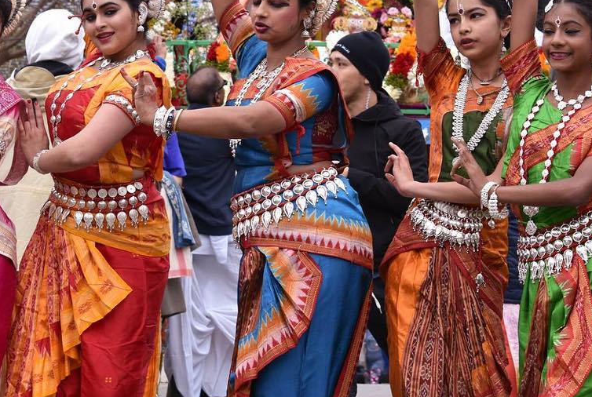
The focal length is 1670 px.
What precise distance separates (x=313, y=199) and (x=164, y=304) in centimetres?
409

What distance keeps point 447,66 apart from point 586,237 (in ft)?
2.95

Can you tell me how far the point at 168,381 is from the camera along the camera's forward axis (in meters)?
10.7

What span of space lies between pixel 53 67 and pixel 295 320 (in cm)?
270

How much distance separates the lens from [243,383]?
5.78 meters

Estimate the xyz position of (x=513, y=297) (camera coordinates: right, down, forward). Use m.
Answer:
(1.24, 0.57, 9.50)

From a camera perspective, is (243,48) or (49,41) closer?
(243,48)

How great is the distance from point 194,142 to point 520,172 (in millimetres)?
4984

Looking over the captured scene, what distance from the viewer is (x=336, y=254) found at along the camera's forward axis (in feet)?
19.2

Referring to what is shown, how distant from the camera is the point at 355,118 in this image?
8.62m

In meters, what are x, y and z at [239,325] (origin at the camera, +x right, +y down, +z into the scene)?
(-0.20, 0.45, 5.89)

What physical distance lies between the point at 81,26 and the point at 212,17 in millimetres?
11522

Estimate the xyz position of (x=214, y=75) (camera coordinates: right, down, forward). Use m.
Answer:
(-0.50, -0.76, 10.31)

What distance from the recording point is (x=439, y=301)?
5.86 metres

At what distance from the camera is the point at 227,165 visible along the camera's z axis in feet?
35.0

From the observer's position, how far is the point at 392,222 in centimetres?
889

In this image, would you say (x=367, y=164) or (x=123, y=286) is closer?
(x=123, y=286)

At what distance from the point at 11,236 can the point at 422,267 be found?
1.49m

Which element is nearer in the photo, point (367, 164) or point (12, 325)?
point (12, 325)

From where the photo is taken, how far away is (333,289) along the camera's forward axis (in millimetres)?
5829

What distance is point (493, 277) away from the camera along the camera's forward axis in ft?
19.6
